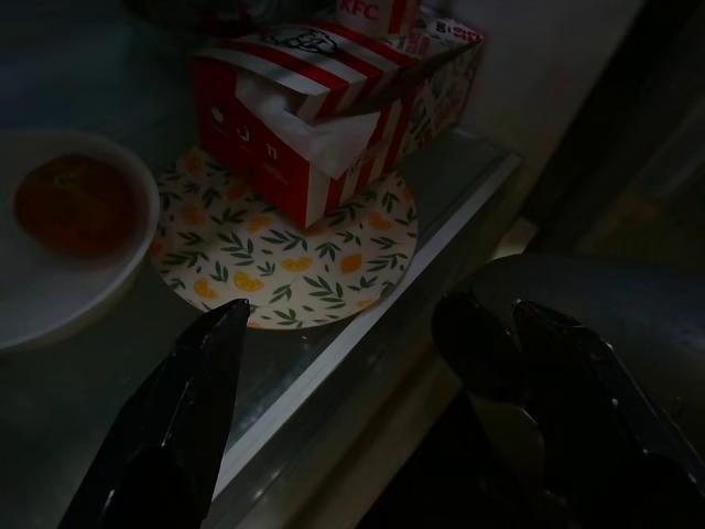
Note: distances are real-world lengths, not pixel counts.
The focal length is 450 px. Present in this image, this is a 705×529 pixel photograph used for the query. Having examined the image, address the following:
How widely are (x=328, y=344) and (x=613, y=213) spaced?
0.256 metres

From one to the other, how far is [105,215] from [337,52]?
16.6 centimetres

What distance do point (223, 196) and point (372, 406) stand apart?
273mm

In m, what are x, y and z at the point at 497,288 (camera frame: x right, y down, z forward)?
(0.091, 0.018, 0.291)

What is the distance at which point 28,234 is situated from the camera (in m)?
0.249

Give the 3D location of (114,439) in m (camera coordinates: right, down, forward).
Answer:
(-0.036, 0.026, 0.066)

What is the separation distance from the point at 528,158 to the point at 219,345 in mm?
365

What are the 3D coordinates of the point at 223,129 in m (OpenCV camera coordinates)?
(-0.086, -0.085, 0.291)

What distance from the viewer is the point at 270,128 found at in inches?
9.80

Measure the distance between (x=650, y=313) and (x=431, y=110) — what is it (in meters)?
0.200

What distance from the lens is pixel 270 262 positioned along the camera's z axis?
0.953 ft

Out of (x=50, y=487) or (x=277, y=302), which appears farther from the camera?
(x=277, y=302)

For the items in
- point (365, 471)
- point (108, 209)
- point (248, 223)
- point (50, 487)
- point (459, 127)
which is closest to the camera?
point (50, 487)

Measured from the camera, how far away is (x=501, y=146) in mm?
395

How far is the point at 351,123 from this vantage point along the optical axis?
0.259m

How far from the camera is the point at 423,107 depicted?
0.321 meters

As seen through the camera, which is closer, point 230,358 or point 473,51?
point 230,358

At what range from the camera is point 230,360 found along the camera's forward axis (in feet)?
0.303

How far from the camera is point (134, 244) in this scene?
0.256 m

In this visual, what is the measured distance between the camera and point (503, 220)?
44.5cm

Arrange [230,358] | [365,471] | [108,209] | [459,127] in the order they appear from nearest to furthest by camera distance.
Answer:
[230,358] → [108,209] → [459,127] → [365,471]

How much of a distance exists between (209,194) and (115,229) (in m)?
0.075

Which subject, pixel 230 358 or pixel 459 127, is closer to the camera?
pixel 230 358
